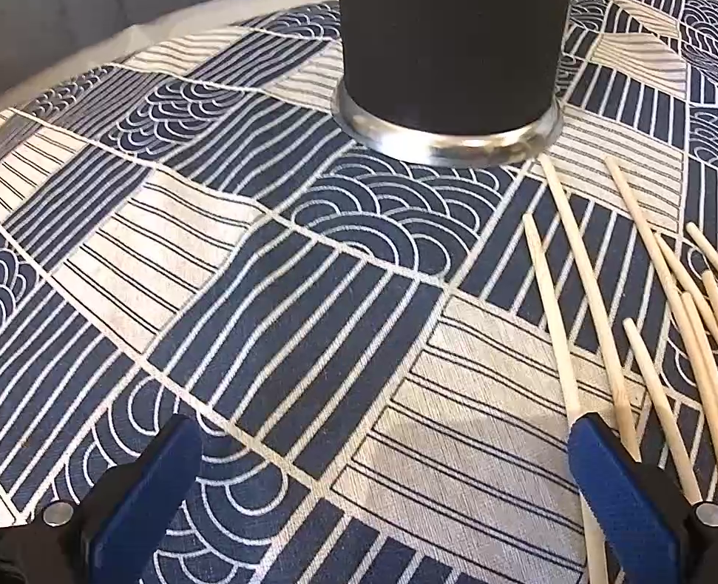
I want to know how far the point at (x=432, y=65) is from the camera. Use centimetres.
15.8 cm
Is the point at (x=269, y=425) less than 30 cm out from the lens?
Yes
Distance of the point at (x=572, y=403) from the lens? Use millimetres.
121 mm
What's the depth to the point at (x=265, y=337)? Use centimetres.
14.2 cm
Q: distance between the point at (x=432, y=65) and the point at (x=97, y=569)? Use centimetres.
18.3 cm
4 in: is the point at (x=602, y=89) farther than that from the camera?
Yes
